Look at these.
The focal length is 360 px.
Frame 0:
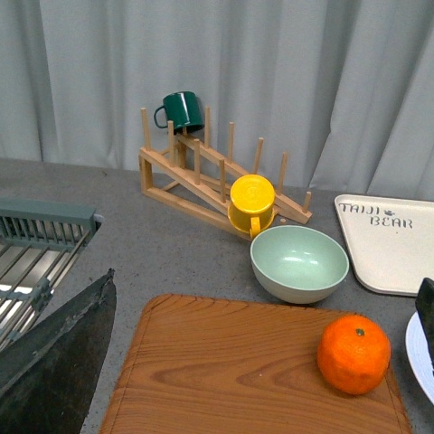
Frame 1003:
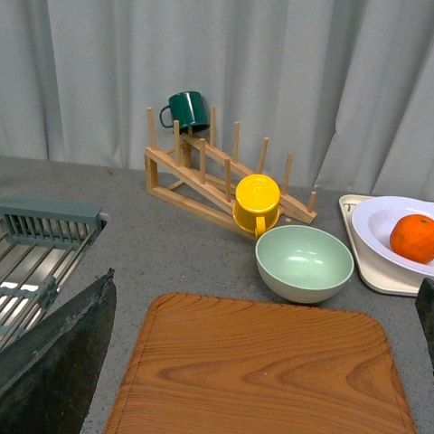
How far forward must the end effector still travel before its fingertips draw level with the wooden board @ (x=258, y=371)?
7.5 inches
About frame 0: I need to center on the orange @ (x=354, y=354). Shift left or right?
Right
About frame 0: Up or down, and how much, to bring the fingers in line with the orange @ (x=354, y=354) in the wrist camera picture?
Down 8.9 inches
